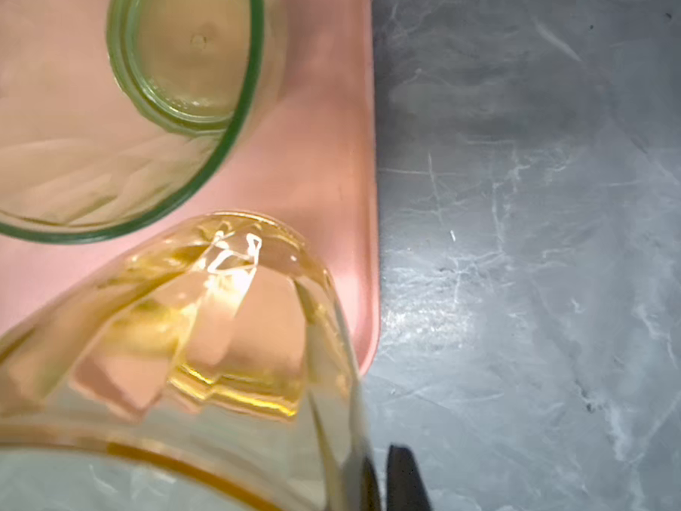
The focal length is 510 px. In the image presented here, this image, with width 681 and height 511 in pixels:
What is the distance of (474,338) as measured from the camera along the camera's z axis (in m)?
0.207

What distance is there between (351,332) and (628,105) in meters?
0.130

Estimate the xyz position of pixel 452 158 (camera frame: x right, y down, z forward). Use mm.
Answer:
(42, -35, 186)

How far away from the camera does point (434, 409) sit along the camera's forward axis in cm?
21.7

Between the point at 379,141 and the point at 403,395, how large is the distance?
98 millimetres

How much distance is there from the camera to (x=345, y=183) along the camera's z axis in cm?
18.9

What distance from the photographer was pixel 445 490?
8.99 inches

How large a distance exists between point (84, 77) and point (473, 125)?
144 millimetres

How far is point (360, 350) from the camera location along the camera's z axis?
20.5 cm

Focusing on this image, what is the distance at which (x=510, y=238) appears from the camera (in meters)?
0.194

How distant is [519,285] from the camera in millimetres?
199

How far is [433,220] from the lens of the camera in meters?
0.194

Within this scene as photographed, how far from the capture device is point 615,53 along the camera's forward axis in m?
0.171

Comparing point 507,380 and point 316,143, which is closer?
point 316,143

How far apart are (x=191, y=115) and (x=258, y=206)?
0.040 metres

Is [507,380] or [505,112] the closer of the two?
[505,112]

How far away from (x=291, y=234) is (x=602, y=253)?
11.9 cm

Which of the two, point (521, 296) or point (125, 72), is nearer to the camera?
point (125, 72)

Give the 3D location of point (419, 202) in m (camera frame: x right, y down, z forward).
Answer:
(0.031, -0.020, 0.192)

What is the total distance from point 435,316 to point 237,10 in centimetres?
13.1

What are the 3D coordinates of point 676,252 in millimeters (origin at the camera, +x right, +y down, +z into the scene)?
(128, -2, 191)
